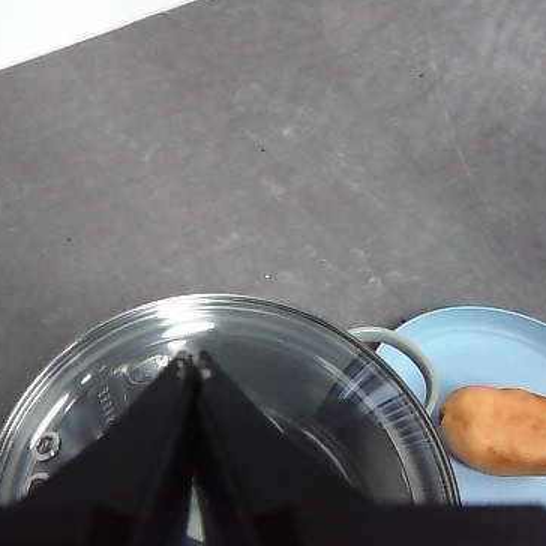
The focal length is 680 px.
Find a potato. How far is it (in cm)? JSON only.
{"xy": [509, 431], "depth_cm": 45.5}
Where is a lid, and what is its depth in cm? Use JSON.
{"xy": [302, 369], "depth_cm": 43.9}
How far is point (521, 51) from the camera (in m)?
0.808
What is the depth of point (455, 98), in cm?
75.7
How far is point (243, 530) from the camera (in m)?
0.077
